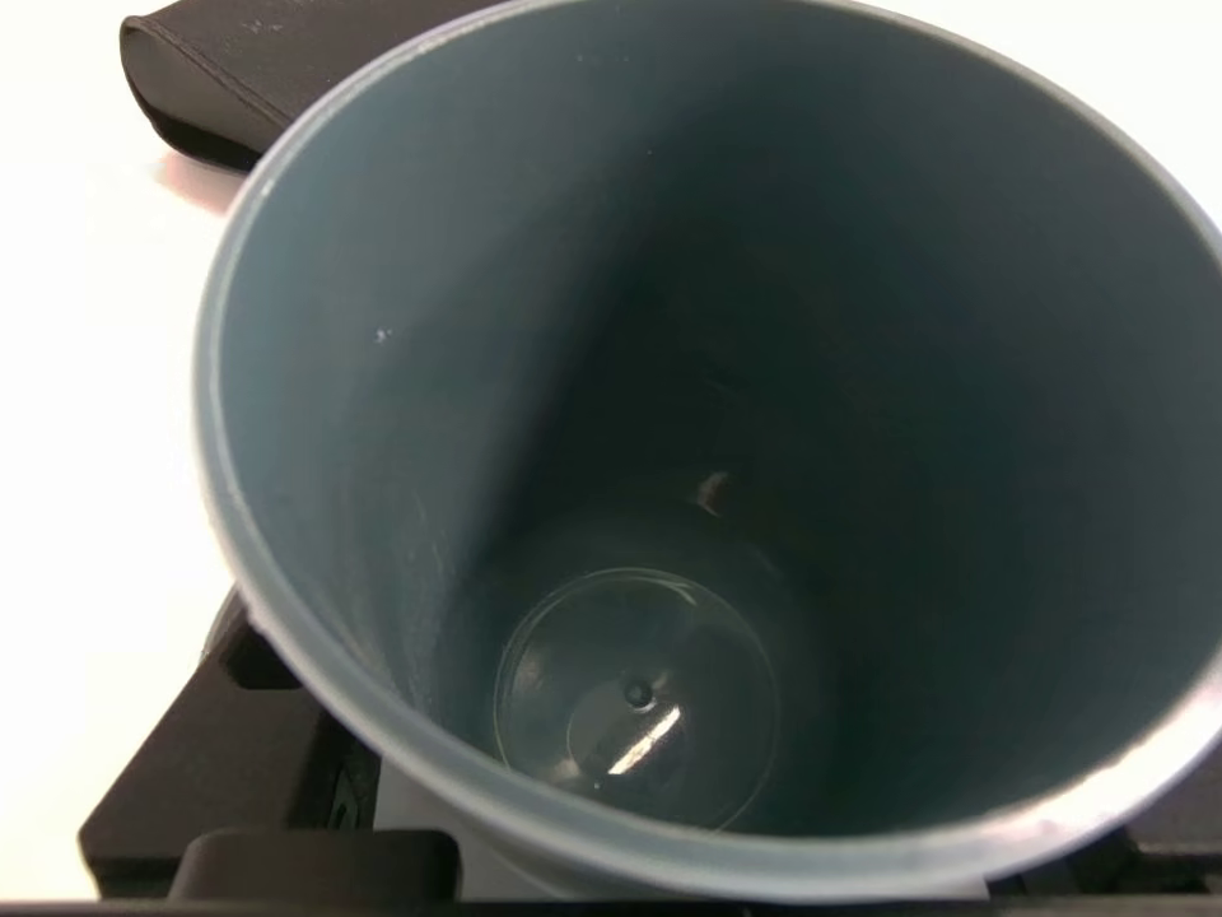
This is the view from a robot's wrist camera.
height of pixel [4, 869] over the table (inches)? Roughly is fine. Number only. 0
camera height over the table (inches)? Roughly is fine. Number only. 6
